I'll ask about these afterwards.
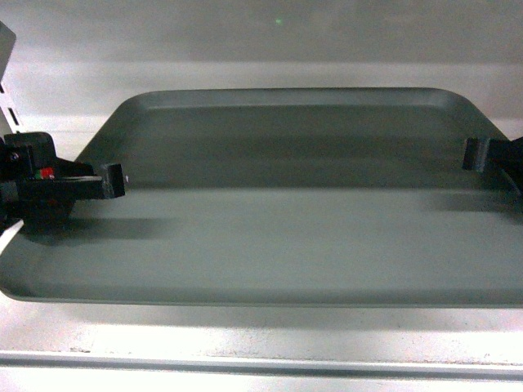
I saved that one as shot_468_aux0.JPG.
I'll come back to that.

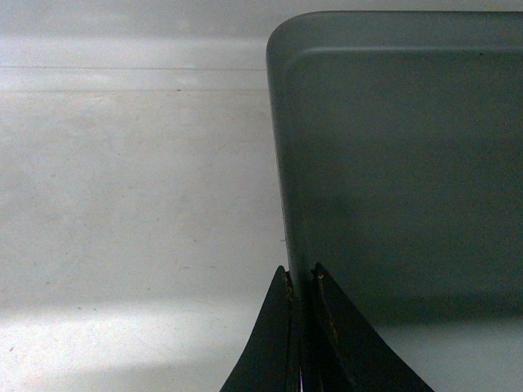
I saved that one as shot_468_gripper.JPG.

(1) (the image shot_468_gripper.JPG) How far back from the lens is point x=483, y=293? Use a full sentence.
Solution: The distance from the camera to point x=483, y=293 is 105 mm.
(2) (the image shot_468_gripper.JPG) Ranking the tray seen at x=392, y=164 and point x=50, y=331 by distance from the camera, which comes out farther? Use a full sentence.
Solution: Comparing how far the tray seen at x=392, y=164 and point x=50, y=331 are from the camera, the farther is point x=50, y=331.
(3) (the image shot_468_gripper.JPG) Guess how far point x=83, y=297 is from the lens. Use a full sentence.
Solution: Point x=83, y=297 appears at a camera distance of 188 mm.
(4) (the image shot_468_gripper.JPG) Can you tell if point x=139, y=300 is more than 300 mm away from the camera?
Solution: No.
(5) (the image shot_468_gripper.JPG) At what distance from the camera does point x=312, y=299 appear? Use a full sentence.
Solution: The camera is separated from point x=312, y=299 by 90 mm.
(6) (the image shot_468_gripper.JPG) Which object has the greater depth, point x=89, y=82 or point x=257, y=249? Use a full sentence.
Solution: Checking point x=89, y=82 against point x=257, y=249, the farther from the camera turns out to be point x=89, y=82.
